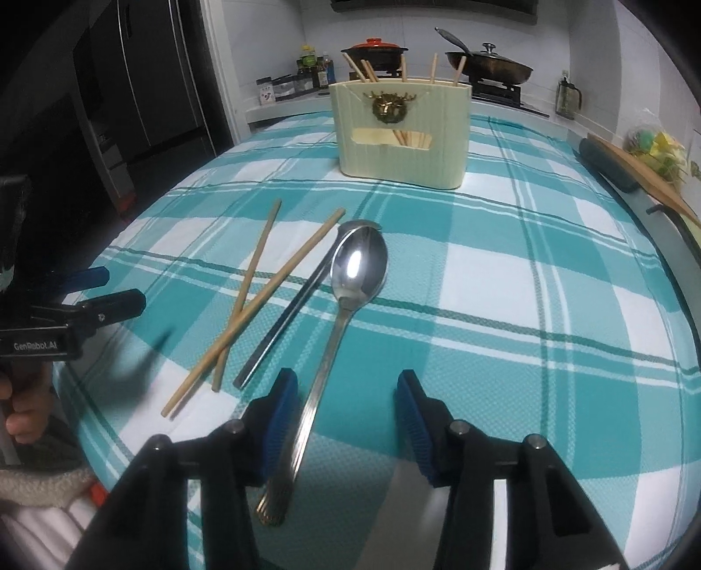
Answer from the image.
Query: How far is the chopsticks at <259, 298> located from the holder at <401, 131>? I need it in inches. Answer in JSON.
Result: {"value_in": 9.0}
Query: How far is the spot at pixel <384, 92> located from the spot at pixel <393, 336>? I need it in inches. Answer in JSON.
Result: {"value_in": 9.6}
Query: How far is the spot at pixel <231, 215> located from the spot at pixel <532, 302>? I need it in inches. Answer in JSON.
Result: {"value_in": 12.7}
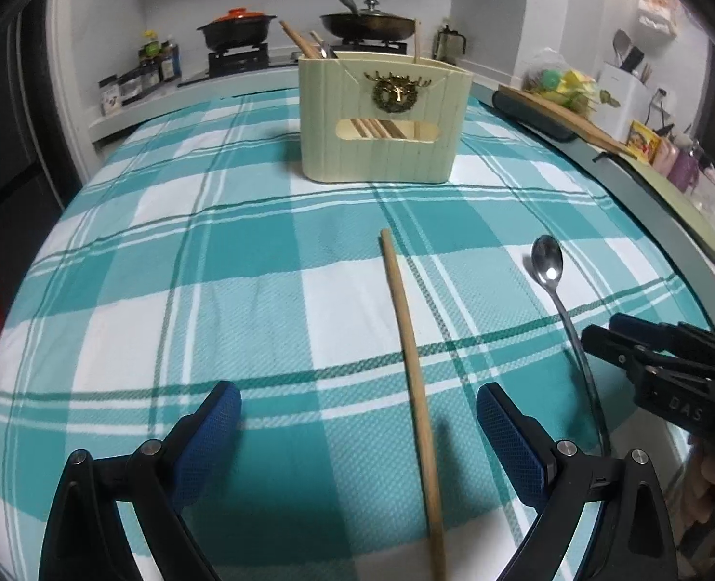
Query: How far is the spot at pixel <117, 174> located from the chopstick at <410, 349>? I need it in inches. Answer in JSON.
Result: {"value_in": 19.0}
Query: How far is the spot at pixel <508, 499> located from the spot at pixel <284, 160>? I need it in inches. Answer in JSON.
Result: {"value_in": 14.2}
Query: How far is the spot at pixel <432, 374> located from the spot at pixel <537, 318>? I need it in inches. Answer in JSON.
Result: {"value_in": 3.8}
